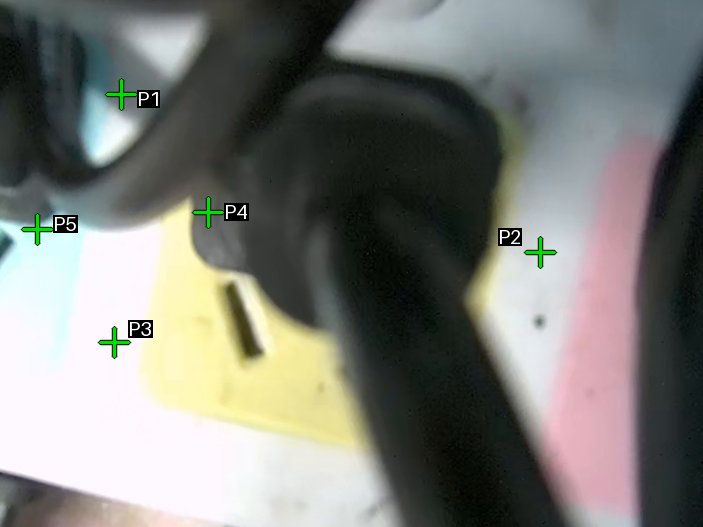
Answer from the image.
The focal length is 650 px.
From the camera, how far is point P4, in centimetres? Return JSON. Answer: {"result_cm": 7.1}
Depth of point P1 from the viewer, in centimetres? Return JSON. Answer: {"result_cm": 7.2}
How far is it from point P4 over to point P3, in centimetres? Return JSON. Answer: {"result_cm": 2.1}
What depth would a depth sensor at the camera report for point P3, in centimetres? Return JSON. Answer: {"result_cm": 7.8}
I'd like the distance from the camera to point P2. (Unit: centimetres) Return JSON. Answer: {"result_cm": 7.7}
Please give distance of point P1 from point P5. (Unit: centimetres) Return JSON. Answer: {"result_cm": 2.0}
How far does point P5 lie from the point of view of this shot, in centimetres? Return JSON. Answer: {"result_cm": 7.7}
